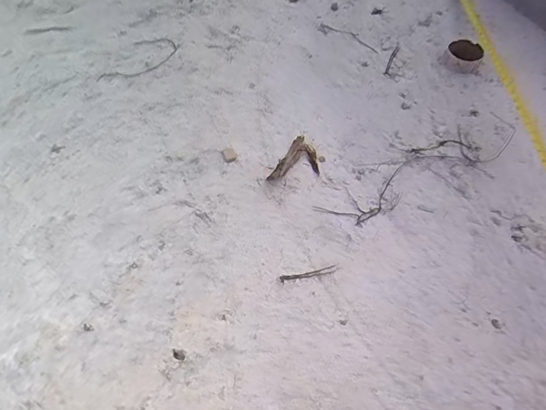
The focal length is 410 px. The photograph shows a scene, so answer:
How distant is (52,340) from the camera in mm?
633

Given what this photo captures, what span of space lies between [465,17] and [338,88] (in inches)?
17.86

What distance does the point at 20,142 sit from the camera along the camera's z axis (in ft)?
2.90

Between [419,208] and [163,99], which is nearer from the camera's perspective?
[419,208]

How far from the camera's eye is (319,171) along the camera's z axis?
852 millimetres

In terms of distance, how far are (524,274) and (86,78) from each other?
1049 mm

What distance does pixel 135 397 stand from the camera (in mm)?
592

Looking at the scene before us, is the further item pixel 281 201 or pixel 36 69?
pixel 36 69

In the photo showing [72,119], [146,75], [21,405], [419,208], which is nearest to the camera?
[21,405]

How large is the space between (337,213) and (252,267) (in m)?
0.20

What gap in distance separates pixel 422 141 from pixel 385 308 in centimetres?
40.5

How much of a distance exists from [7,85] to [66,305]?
0.64m

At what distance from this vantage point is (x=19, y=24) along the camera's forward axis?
1135 mm

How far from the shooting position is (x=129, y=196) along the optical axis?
80.5cm

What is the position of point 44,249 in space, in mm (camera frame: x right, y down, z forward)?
(-409, 80, 733)

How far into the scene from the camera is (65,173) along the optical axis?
32.83 inches

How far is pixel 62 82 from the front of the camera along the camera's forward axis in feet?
3.33

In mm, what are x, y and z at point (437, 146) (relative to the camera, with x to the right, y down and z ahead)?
(359, -127, 897)

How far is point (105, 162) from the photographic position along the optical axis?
85.1 cm

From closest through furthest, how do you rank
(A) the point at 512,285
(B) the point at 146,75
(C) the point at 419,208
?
(A) the point at 512,285 < (C) the point at 419,208 < (B) the point at 146,75

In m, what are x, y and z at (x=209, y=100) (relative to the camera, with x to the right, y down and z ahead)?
(-0.151, -0.247, 0.972)

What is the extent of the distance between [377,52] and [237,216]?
63.1cm

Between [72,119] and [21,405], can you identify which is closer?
[21,405]
